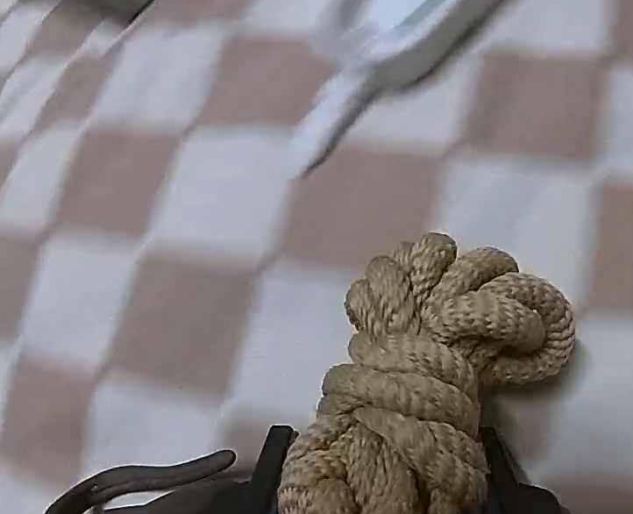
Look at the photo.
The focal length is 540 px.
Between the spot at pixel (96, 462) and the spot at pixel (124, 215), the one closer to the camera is the spot at pixel (96, 462).
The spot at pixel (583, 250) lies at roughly 12 centimeters from the camera.
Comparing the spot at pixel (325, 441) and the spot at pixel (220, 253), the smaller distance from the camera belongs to the spot at pixel (325, 441).
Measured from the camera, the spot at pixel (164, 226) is 15 centimeters away.
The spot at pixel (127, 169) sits 16 centimeters from the camera.
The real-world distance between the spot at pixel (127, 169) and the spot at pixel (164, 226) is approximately 3 centimeters.
